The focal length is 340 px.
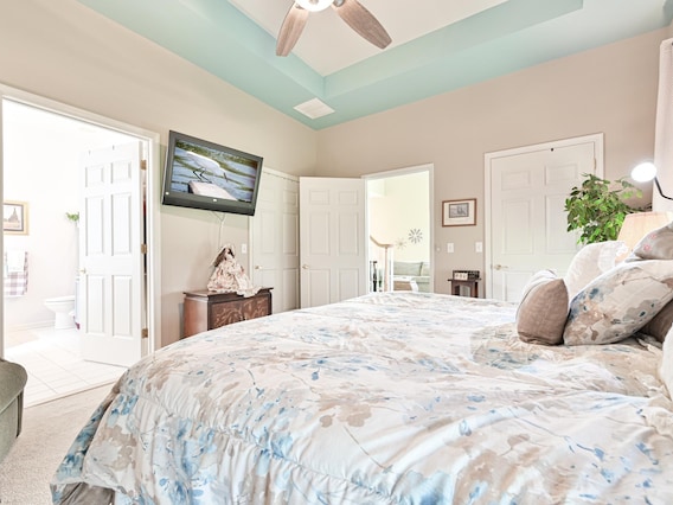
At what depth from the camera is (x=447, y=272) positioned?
153 inches

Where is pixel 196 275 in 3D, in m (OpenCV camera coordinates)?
(-1.40, 0.23, 3.46)

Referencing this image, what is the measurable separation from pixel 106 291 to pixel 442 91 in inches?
163

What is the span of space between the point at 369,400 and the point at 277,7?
11.1ft

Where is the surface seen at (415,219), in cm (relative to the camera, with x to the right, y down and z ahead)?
(180, -74, 762)

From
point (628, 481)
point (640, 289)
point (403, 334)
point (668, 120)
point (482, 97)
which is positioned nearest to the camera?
point (628, 481)

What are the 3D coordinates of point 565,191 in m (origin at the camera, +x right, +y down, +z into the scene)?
(2.24, -0.60, 3.21)

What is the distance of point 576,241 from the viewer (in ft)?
10.3

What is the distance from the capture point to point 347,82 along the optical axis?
12.6 ft

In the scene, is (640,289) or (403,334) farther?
(403,334)

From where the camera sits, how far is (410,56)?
11.1ft

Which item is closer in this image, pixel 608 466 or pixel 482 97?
pixel 608 466

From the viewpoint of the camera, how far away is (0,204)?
90.3 inches

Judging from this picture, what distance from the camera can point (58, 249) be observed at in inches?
215

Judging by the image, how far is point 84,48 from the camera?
8.67 feet

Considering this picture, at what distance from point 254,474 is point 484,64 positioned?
150 inches

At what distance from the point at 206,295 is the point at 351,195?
230 cm

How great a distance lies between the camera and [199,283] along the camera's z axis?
3492 mm

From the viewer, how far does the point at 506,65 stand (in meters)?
3.31

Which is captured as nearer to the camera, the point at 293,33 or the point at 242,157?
the point at 293,33

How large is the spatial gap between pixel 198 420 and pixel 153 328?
8.62 feet

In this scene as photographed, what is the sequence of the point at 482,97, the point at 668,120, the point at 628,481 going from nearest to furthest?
the point at 628,481 → the point at 668,120 → the point at 482,97

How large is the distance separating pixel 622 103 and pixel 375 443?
3.78 meters
